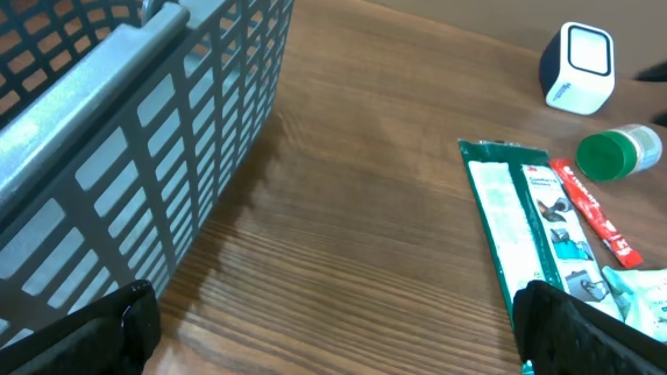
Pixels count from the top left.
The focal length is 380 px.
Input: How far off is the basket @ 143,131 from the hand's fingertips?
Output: Close to 12.9 centimeters.
